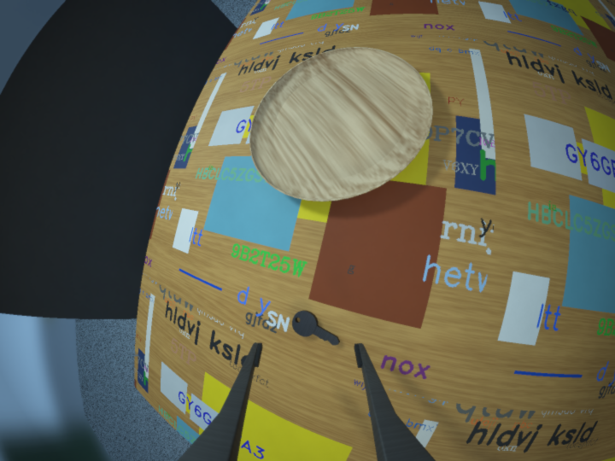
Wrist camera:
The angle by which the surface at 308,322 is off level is 0 degrees.
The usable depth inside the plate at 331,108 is 10 mm.
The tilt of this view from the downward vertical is 27 degrees.
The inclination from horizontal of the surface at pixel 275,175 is 23 degrees.
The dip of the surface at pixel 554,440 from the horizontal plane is 0 degrees.
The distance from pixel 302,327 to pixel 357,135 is 147 mm.
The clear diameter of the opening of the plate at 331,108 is 155 mm.
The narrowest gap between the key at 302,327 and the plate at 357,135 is 77 mm.
